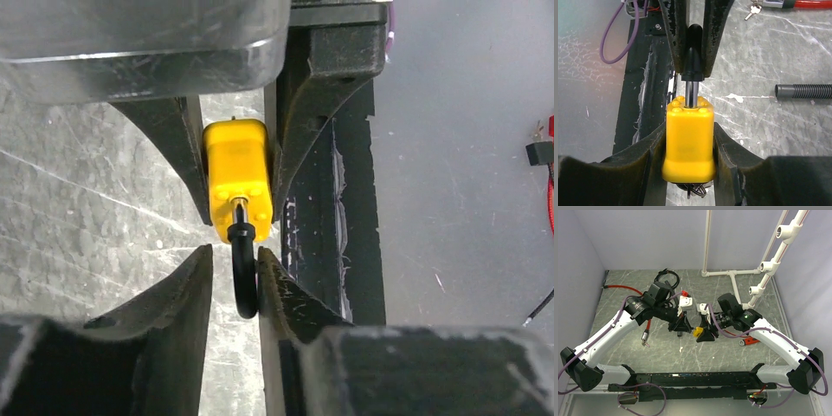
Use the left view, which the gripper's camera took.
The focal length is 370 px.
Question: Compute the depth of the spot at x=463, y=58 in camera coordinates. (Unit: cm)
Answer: 57cm

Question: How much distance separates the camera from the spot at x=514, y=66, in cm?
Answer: 60cm

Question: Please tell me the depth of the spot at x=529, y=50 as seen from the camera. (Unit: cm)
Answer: 61cm

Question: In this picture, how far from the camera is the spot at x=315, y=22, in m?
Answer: 0.10m

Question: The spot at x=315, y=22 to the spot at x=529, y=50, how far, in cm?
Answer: 67cm

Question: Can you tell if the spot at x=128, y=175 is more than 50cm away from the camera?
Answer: no

